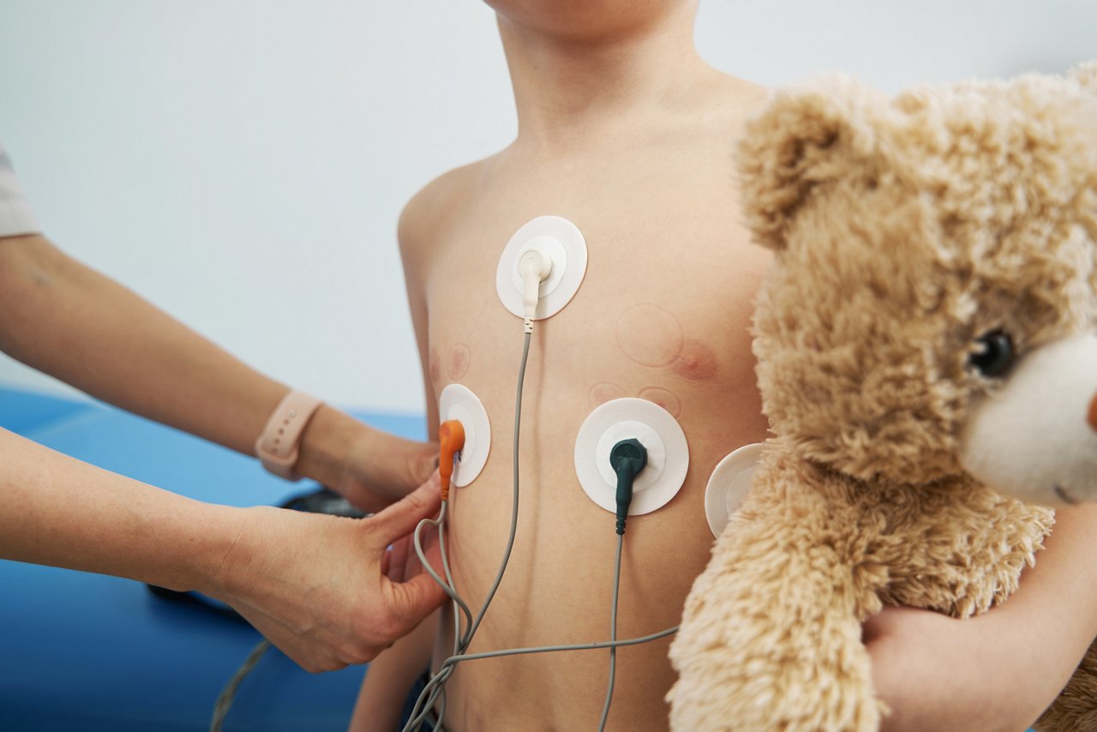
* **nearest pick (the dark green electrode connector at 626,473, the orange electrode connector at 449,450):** the dark green electrode connector
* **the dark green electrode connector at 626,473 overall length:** 3.8cm
